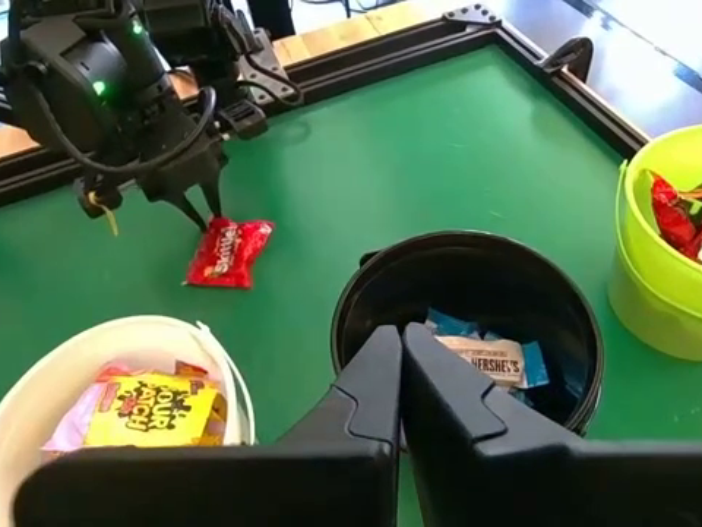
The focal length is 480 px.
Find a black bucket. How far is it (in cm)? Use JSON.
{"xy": [468, 273], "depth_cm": 32.6}
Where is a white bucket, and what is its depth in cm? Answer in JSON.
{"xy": [146, 341], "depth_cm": 31.0}
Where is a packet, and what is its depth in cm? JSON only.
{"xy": [234, 242], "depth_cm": 46.9}
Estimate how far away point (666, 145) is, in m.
0.336
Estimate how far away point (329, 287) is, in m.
0.435
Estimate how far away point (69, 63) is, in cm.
30.0
